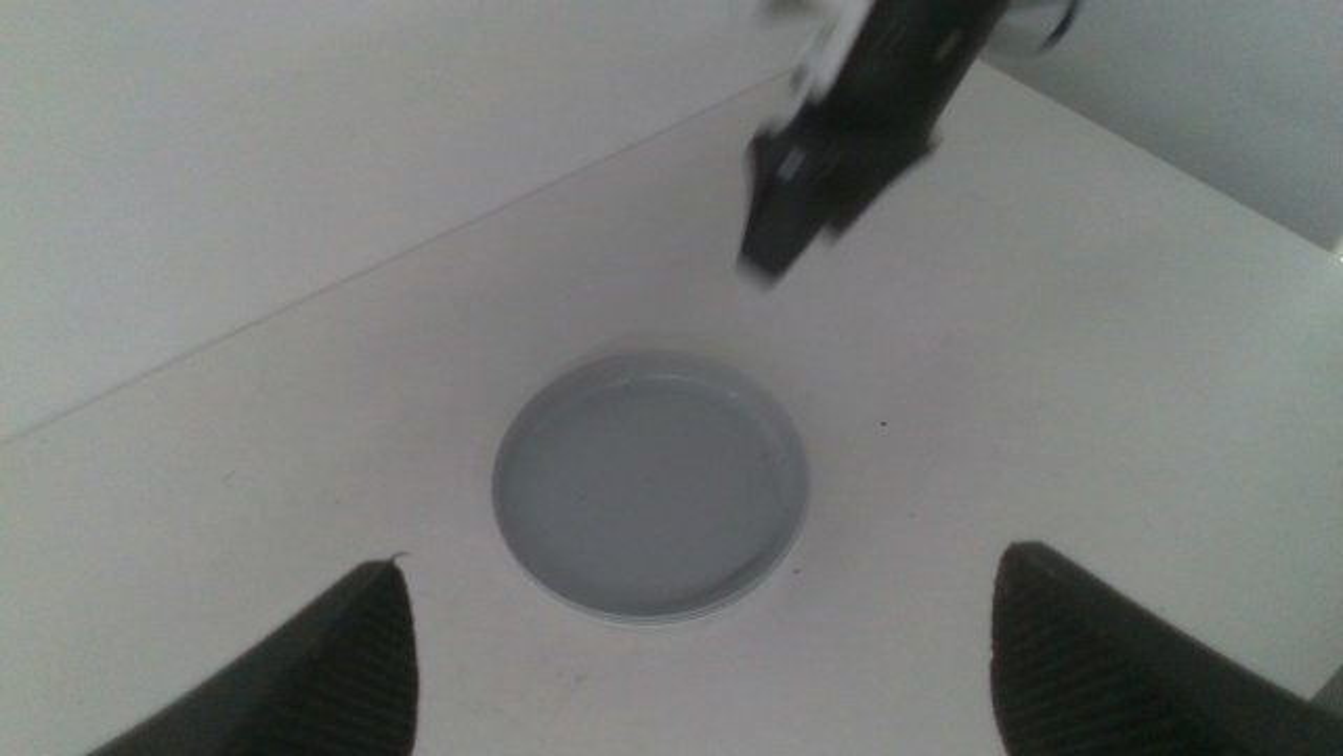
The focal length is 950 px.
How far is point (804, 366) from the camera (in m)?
0.631
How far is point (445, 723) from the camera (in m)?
0.491
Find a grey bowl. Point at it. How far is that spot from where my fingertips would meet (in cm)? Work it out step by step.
Where the fingertips would meet: pixel (711, 611), depth ≈ 11.9 cm
Grey bowl: pixel (651, 465), depth ≈ 58.2 cm
Forward = object depth - fingertip depth = 58.2 - 11.9 = 46.3 cm
Right of the fingertips ≈ -2.2 cm
Down from the fingertips ≈ 2.2 cm
Straight-line distance = √(forward² + right² + down²) = √(46.3² + (-2.2)² + 2.2²) = 46.4 cm
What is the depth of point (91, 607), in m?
0.541
